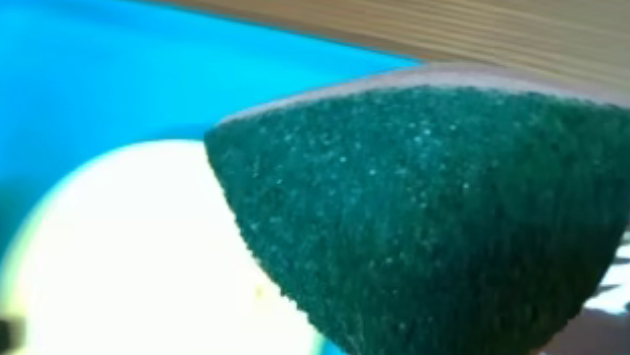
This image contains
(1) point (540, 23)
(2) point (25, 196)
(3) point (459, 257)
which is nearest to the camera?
(3) point (459, 257)

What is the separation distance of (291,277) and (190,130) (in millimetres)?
335

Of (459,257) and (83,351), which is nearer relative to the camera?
(459,257)

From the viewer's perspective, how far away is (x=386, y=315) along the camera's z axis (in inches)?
2.82

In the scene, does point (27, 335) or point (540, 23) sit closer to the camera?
point (540, 23)

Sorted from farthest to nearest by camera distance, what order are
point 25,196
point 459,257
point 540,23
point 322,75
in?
point 25,196 → point 322,75 → point 540,23 → point 459,257

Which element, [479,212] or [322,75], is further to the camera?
[322,75]

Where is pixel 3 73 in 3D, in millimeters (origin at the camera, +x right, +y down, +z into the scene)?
(-202, -69, 468)

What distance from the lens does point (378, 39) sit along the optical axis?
0.38 metres

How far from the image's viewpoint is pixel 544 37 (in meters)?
0.34

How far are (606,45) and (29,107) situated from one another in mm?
358

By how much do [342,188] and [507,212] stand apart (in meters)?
0.02

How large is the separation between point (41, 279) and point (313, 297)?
0.37 m

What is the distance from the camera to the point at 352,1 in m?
0.39

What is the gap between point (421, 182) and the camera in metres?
0.07

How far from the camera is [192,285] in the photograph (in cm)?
37.6

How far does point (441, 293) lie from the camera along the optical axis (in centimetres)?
7.0

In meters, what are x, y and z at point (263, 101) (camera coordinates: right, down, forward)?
(-0.028, -0.045, 0.393)

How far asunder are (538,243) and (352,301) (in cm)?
2.2

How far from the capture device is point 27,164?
44.2 centimetres

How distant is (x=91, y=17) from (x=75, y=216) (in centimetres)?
13.4

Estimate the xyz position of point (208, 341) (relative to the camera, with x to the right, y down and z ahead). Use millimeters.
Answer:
(-54, 87, 364)

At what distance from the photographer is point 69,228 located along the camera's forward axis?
0.41m
